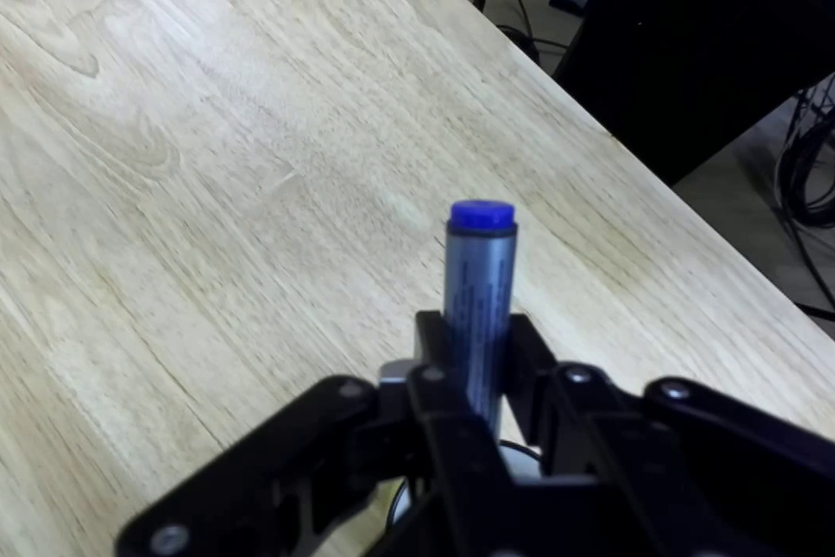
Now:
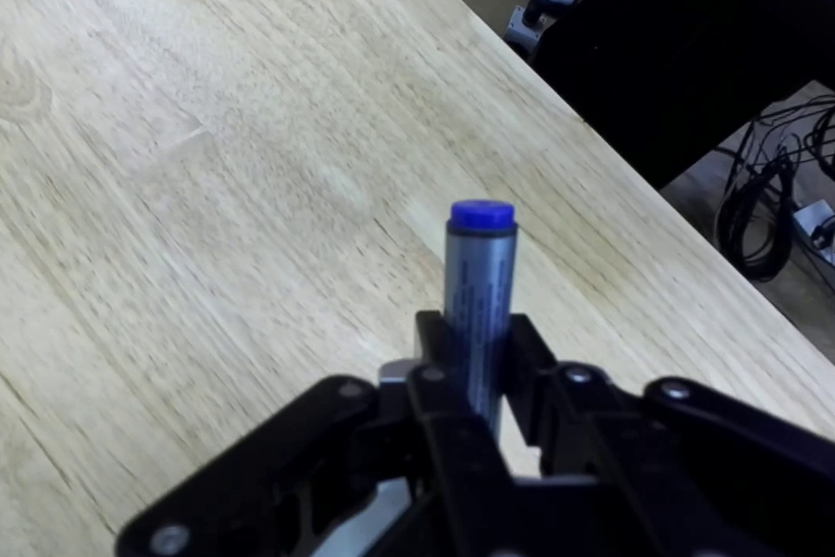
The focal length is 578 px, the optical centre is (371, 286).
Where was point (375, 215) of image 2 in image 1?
[435, 234]
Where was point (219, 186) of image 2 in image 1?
[311, 218]
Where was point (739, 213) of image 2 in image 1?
[801, 160]
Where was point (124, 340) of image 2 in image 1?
[252, 344]
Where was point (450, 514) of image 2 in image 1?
on the gripper
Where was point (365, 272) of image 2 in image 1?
[429, 282]
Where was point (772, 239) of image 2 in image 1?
out of view
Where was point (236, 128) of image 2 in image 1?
[320, 169]
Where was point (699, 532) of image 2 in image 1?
on the gripper
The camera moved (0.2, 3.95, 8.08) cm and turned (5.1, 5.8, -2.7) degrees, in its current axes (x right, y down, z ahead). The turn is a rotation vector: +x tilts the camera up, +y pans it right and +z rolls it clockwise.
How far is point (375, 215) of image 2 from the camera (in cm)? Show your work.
Match in image 1: (435, 234)
Lens distortion: small
Corrected for the turn = (435, 234) rotated by (-5.1, -5.8, 2.7) degrees = (377, 287)
Shift in y = 287 − 215 = 72 px
Pixels from centre = 287 − 286 = 1 px
Depth = (focal length × move down − pixels from centre × move ahead) ÷ shift = (578 × 3.95 − 1 × 8.08) ÷ 72 = (2283.1 − 8.08) ÷ 72 = 2275.02 ÷ 72 = 31.6 cm
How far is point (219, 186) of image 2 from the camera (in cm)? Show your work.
Match in image 1: (311, 218)
Lens distortion: small
Corrected for the turn = (311, 218) rotated by (-5.1, -5.8, 2.7) degrees = (254, 265)
Shift in y = 265 − 186 = 79 px
Pixels from centre = 265 − 286 = -21 px
Depth = (focal length × move down − pixels from centre × move ahead) ÷ shift = (578 × 3.95 − (-21) × 8.08) ÷ 79 = (2283.1 − (-169.68)) ÷ 79 = 2452.78 ÷ 79 = 31.0 cm
